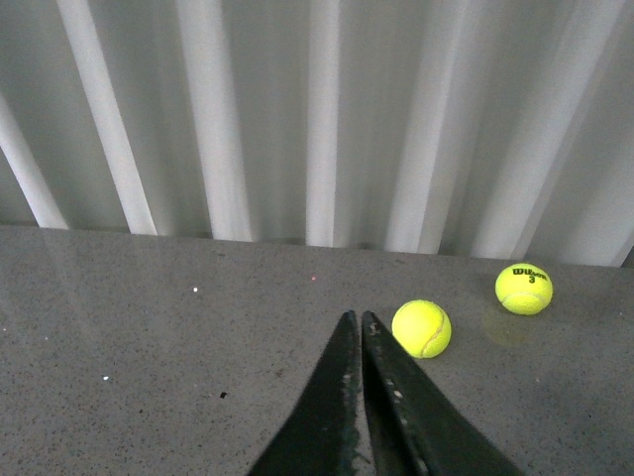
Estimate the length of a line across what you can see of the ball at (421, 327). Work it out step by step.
True size ≈ 6.5 cm
Endpoints: (401, 307), (443, 349)
Size in the image = √((443 - 401)² + (349 - 307)²) = 59 px
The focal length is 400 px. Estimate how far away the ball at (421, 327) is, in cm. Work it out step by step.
Depth = focal length · true size / size in the image = 400 · 6.5 / 59 = 44.1 cm
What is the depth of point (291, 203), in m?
0.618
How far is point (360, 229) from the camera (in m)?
0.633
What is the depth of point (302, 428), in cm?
6.2
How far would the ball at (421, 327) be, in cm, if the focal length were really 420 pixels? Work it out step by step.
Depth = focal length · true size / size in the image = 420 · 6.5 / 59 = 46.3 cm
